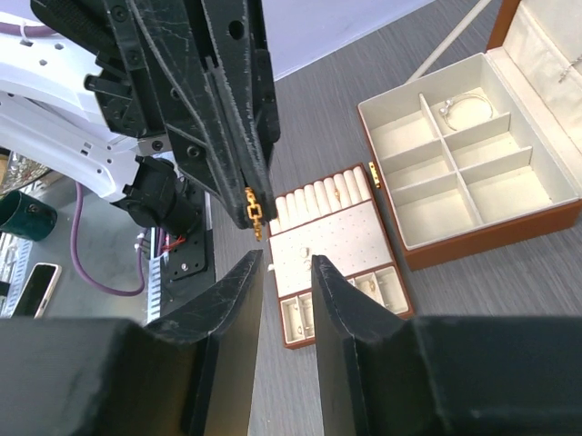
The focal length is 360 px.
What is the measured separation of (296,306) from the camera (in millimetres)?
439

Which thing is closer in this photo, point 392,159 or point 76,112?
point 76,112

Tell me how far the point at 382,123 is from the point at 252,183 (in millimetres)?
427

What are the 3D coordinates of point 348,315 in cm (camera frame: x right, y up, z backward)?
(1.3, -2.2, -8.0)

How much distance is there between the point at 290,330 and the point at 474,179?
0.943ft

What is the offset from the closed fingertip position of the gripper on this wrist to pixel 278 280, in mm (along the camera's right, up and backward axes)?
(-15, -63, -310)

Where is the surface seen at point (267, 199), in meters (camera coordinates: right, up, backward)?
(-0.009, 0.007, -0.133)

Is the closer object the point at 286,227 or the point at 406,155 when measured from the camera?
the point at 406,155

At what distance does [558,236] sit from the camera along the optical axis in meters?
0.372

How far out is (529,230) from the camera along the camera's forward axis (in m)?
0.363

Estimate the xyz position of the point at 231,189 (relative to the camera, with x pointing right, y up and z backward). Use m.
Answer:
(-0.023, 0.011, -0.134)

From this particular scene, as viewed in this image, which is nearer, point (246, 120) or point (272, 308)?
point (246, 120)

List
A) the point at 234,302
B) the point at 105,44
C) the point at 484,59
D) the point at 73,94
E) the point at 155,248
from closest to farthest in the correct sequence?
the point at 234,302, the point at 105,44, the point at 73,94, the point at 484,59, the point at 155,248

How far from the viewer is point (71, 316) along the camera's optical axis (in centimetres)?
62.5

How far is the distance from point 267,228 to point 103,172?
224 mm

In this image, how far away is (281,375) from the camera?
43.0 cm

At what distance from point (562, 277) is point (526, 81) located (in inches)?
8.61

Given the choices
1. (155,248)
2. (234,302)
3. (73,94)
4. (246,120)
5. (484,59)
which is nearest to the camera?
(234,302)

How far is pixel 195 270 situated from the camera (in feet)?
1.783

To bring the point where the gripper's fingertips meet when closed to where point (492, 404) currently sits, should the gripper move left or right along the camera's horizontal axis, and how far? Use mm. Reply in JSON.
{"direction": "right", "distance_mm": 20}

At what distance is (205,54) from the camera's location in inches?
5.85

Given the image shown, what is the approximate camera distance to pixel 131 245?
64.0 centimetres

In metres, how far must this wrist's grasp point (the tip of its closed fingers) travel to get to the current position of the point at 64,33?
0.219

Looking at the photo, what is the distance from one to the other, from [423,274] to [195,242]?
0.345m

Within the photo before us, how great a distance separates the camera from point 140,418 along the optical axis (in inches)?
1.51

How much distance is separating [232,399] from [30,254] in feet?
2.886

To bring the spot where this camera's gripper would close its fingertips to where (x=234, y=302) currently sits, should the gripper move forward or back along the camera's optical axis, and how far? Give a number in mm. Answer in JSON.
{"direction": "back", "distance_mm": 59}
